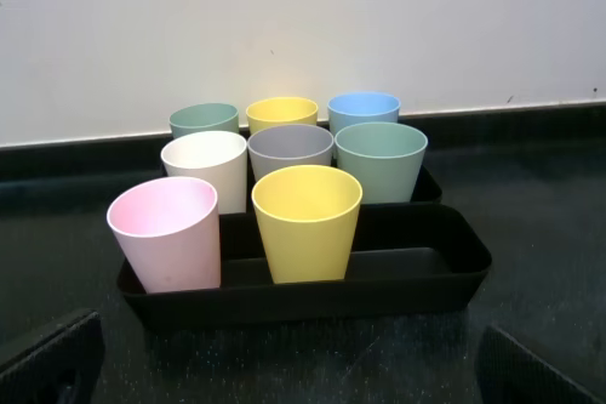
**If this camera image were flipped horizontally twice, which side of the yellow cup located at (308, 195) would the pink cup located at (163, 212) be on: right or left?
Options: left | right**
left

**Where would you grab the shallow black tray located at (418, 265), its left or right side, to pull it out toward the nearest side edge of the image?
Options: right | left**
right

**If the photo is rotated 90 degrees clockwise, which ends up farther left: the pale green cup located at (381, 147) or the pink cup located at (163, 212)?
Options: the pale green cup | the pink cup**
the pink cup

**Shifting the yellow cup located at (308, 195) which way, left or right in the camera view, would widen the horizontal gap between it and the pink cup located at (163, 212)?
Options: right | left**
right

**If you kept only the pixel columns with index above width / 2, would the part of the shallow black tray located at (418, 265) still be visible?
Options: no | yes**
yes

